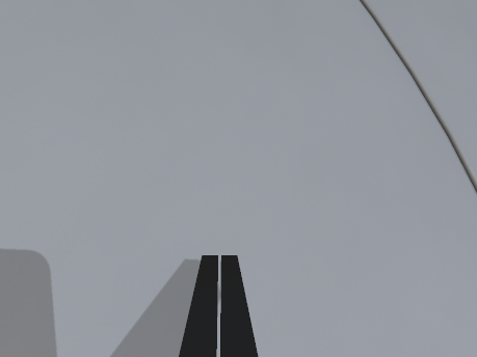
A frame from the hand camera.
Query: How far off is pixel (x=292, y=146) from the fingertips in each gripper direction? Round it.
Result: right: 0.03 m, up: 0.02 m, forward: 0.06 m
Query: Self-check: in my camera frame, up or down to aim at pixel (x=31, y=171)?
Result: up
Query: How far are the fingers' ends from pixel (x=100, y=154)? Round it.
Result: 0.05 m
